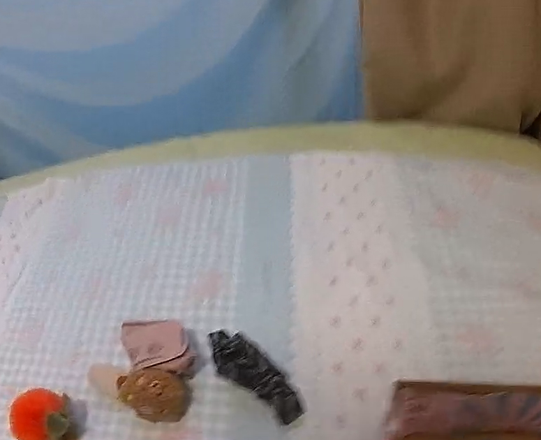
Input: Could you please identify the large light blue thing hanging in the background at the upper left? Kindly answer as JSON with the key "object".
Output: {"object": "fabric"}
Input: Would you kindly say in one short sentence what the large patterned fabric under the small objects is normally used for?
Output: It is normally used to cover a surface such as a bed or table.
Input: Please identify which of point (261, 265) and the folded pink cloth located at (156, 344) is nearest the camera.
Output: the folded pink cloth located at (156, 344)
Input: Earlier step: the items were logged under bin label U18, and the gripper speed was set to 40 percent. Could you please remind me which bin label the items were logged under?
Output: Bin label U18
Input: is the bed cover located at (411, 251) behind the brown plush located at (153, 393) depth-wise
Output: yep
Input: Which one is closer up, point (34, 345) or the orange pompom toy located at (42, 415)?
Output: the orange pompom toy located at (42, 415)
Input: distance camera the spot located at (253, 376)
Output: 42.2 cm
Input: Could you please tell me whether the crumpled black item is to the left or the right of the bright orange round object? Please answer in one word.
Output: Right
